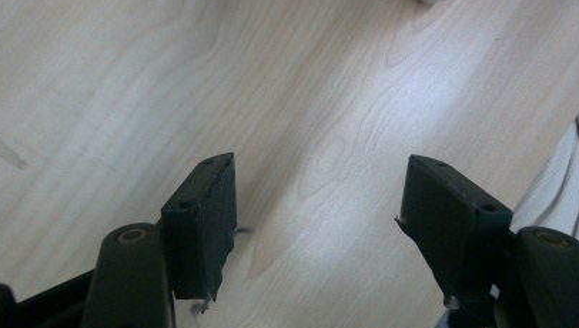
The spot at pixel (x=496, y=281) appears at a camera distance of 7.2 cm.
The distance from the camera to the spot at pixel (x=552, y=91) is 20.5 cm.
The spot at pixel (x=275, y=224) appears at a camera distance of 19.1 cm.
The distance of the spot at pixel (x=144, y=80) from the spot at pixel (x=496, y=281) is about 18.9 cm.
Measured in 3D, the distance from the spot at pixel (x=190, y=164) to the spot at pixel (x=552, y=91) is 24.1 cm.
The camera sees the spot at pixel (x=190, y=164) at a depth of 18.6 cm.
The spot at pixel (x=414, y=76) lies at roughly 19.5 cm from the camera.
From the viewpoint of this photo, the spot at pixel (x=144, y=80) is 18.2 cm away.
